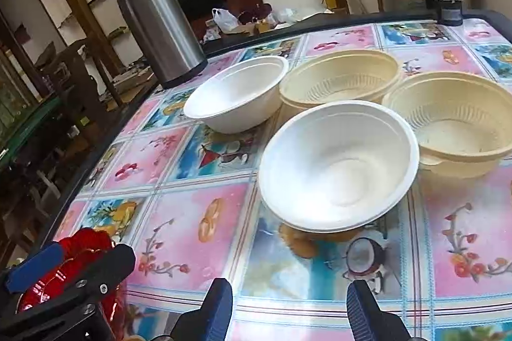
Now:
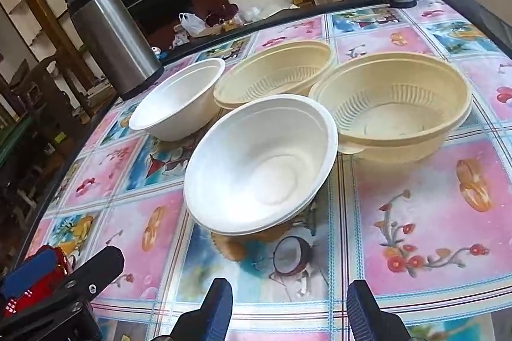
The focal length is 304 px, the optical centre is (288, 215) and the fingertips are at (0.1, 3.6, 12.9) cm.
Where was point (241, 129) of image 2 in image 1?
[316, 130]
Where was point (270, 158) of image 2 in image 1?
[341, 160]
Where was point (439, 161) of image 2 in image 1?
[495, 179]
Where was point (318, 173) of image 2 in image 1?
[401, 181]
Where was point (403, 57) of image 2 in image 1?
[464, 78]
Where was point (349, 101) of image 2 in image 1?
[413, 113]
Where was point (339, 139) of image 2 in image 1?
[419, 150]
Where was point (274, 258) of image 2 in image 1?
[347, 258]
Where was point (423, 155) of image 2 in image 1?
[482, 172]
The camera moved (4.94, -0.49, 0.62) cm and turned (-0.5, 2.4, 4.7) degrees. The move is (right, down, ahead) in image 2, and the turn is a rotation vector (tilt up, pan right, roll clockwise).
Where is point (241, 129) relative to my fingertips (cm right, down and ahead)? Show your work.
In image 1: (316, 130)
Lens distortion: small
With the camera's turn undone = (316, 130) rotated by (0.5, -2.4, -4.7) degrees = (296, 126)
Disparity in x = 296 - 241 = 55 px
Pixels from centre = 296 - 288 = 8 px
Depth = (focal length × move right - pixels from centre × move ahead) / disparity = (304 × 4.94 - 8 × 0.62) / 55 = (1501.76 - 4.96) / 55 = 1496.8 / 55 = 27.2 cm
Right of the camera ≈ -4.3 cm
Down from the camera ≈ -7.9 cm
Offset = (right, down, depth) - fingertips = (-4.3, -7.9, 27.2) - (0.1, 3.6, 12.9) = (-4.4, -11.5, 14.3) cm
If I closed now, would that point be between the fingertips? no
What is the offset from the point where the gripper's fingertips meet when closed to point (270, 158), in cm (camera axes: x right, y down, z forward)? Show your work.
In image 1: (341, 160)
Lens distortion: small
With the camera's turn undone = (341, 160) rotated by (0.5, -2.4, -4.7) degrees = (323, 154)
Disparity in x = 323 - 270 = 53 px
Pixels from centre = 323 - 288 = 35 px
Depth = (focal length × move right - pixels from centre × move ahead) / disparity = (304 × 4.94 - 35 × 0.62) / 53 = (1501.76 - 21.7) / 53 = 1480.06 / 53 = 27.9 cm
Right of the camera = (x - centre x) × depth / focal length = (270 - 288) × 27.9 / 304 = -1.7 cm
Down from the camera = (y - centre y) × depth / focal length = (158 - 215) × 27.9 / 304 = -5.2 cm
Offset = (right, down, depth) - fingertips = (-1.7, -5.2, 27.9) - (0.1, 3.6, 12.9) = (-1.8, -8.8, 15.0) cm
If I closed now, would that point be between the fingertips? no
